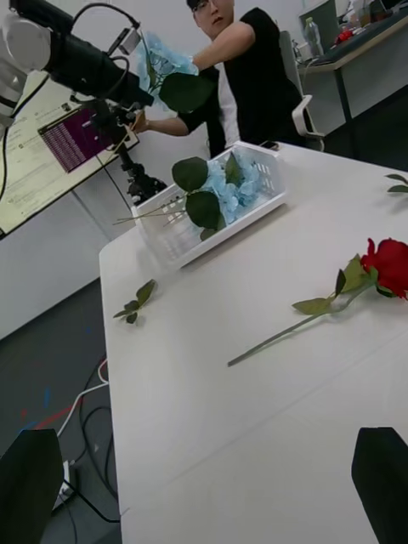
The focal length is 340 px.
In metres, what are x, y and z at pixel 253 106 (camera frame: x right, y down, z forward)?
(0.236, -0.729, 1.453)

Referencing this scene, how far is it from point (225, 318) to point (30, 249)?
227.4 centimetres

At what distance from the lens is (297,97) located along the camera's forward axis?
147.8 centimetres

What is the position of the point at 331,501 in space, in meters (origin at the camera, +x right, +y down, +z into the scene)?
(0.134, 0.232, 0.334)

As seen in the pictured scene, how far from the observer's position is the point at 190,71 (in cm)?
67.9

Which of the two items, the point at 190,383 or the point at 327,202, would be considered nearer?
the point at 190,383

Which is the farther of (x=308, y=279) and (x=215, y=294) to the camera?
(x=215, y=294)

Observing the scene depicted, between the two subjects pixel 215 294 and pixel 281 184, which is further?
pixel 281 184

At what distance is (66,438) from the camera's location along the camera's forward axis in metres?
1.625

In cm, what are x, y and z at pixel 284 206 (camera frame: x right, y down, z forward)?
(20.4, -16.0, 80.5)

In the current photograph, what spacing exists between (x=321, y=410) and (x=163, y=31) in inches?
95.40

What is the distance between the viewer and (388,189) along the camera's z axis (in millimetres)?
665

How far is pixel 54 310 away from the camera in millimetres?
2721

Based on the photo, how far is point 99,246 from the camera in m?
2.601

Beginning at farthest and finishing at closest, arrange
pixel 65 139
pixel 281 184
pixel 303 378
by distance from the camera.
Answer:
pixel 65 139
pixel 281 184
pixel 303 378

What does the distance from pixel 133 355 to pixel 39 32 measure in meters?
0.578

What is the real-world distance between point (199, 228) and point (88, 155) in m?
1.495

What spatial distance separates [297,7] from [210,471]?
2.709 meters

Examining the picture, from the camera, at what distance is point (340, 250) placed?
1.972ft

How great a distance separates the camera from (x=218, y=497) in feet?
1.272

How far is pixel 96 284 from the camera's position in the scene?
2.720 metres

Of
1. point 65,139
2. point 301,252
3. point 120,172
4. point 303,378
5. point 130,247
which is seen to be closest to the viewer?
point 303,378

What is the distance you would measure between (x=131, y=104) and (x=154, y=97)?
54 millimetres
